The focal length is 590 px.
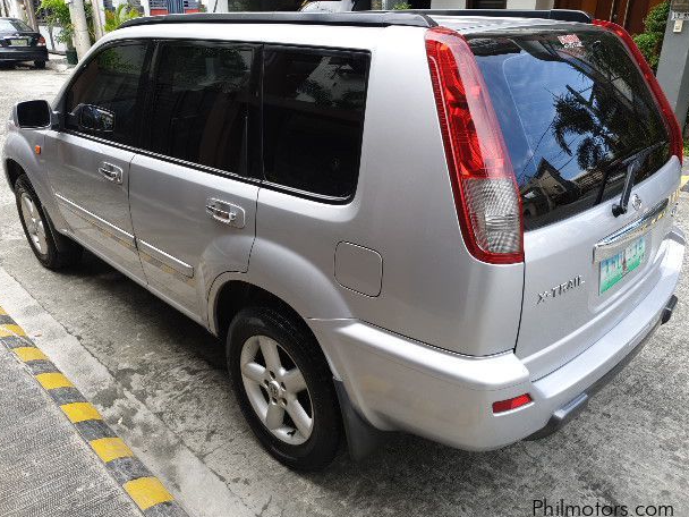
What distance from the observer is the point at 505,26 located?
2.07m

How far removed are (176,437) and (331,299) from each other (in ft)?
4.30

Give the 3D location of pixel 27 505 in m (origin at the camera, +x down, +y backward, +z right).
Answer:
(0.96, -2.33, -1.23)

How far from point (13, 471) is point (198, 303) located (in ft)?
3.37

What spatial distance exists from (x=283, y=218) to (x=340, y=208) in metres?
0.28

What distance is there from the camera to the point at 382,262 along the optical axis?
188 cm

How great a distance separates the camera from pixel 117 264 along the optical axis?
3588mm

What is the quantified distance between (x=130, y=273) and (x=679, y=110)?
7.85 m

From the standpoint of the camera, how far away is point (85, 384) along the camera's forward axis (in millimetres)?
3234

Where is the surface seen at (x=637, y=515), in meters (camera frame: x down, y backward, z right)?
(1.01, -2.33, 1.15)

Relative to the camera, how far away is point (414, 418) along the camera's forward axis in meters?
1.97

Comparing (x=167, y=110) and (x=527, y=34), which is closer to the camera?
(x=527, y=34)

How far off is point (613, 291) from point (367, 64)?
1.23 metres

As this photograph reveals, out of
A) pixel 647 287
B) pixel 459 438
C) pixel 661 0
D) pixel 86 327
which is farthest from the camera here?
pixel 661 0

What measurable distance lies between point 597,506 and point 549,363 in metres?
0.86

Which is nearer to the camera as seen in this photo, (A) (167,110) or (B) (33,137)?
(A) (167,110)

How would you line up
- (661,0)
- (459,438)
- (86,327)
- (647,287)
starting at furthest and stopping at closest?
(661,0) > (86,327) > (647,287) > (459,438)

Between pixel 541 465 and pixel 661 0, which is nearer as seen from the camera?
pixel 541 465

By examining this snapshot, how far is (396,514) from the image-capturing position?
2375 mm

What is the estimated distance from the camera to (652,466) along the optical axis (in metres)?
2.57

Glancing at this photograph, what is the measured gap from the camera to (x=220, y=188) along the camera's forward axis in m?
2.47

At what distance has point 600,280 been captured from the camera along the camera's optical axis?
81.6 inches

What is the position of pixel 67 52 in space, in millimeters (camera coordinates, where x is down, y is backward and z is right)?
(-6612, -19127, -8906)
